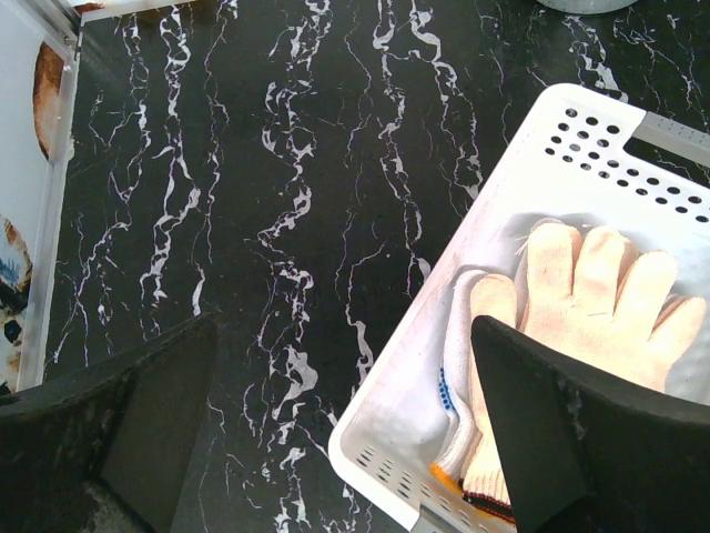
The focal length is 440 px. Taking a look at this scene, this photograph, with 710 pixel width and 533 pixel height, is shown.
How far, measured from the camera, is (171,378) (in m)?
0.111

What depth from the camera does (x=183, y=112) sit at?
440mm

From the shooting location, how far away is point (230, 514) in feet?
1.085

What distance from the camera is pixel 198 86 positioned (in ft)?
1.465

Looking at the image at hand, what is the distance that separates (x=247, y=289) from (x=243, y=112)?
0.180 metres

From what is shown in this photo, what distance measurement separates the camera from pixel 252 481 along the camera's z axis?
335 mm

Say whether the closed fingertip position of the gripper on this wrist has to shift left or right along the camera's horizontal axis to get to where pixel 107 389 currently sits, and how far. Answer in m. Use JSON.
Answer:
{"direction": "left", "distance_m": 0.046}

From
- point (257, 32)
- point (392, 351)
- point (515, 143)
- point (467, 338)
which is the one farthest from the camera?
point (257, 32)

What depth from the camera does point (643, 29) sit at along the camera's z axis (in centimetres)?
39.0

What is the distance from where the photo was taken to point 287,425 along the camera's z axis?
342 millimetres

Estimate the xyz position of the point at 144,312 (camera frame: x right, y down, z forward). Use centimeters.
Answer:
(-18.0, 3.7, 38.6)

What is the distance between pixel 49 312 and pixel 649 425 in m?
0.467

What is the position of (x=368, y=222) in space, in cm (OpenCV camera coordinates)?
(1.9, -4.1, 37.8)

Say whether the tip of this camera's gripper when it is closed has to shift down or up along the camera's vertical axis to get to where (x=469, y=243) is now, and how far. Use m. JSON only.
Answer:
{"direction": "up", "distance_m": 0.040}

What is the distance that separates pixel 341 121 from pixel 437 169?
0.103m

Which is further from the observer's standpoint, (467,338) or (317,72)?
(317,72)

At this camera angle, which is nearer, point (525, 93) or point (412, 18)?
point (525, 93)

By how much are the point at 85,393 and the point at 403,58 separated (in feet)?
1.383

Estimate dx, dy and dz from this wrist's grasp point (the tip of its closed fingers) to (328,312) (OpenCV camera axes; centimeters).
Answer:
(-1.4, 1.6, 21.3)

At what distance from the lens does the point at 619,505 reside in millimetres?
70

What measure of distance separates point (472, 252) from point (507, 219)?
0.042m

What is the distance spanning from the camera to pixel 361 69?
0.422m

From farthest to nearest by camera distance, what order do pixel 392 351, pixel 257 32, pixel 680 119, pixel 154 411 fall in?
pixel 257 32
pixel 680 119
pixel 392 351
pixel 154 411

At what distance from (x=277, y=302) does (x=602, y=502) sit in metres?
0.315

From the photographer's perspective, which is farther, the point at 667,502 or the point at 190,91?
the point at 190,91

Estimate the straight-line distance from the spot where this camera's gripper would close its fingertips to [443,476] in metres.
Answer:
0.201

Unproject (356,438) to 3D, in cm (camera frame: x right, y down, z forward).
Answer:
(0.7, 11.5, 29.9)
